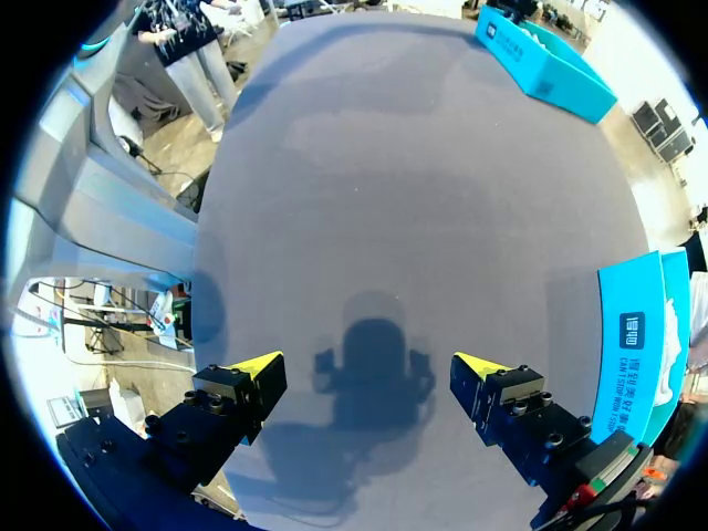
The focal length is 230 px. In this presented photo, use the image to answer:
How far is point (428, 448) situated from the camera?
22.3 cm

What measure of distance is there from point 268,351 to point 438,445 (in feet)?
0.80

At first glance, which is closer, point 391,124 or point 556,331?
point 556,331

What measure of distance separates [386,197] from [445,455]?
343mm

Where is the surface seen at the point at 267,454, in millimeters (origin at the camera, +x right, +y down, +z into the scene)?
(-142, 253, 226)

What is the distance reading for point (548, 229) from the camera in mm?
264

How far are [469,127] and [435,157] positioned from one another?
101 mm

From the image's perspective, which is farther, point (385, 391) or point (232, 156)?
point (232, 156)

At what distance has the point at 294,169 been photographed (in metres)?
0.29

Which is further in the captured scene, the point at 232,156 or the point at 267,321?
the point at 232,156

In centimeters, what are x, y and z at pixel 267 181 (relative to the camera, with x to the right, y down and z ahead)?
(-14.6, -12.9, 29.3)

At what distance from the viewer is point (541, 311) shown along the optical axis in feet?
0.81

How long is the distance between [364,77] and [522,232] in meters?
0.39

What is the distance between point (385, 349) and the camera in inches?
9.79

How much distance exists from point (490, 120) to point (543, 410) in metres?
0.43

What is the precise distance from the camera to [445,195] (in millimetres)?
278

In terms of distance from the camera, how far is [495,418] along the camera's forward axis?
0.06 metres

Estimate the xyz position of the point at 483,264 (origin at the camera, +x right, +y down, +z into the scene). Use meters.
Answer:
(0.140, -0.009, 0.260)

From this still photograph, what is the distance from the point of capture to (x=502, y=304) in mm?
250

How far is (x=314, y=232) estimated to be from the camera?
275 millimetres

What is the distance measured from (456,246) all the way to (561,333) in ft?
0.68
